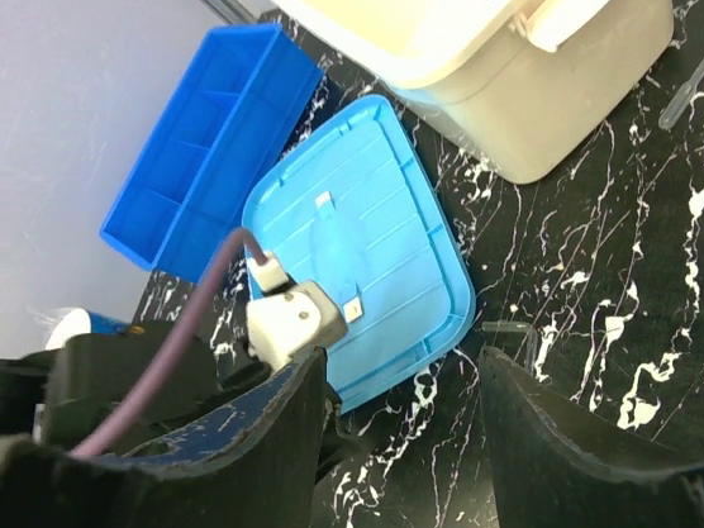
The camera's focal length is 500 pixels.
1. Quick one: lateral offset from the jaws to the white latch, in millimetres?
92 mm to the right
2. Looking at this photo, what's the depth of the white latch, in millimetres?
281 mm
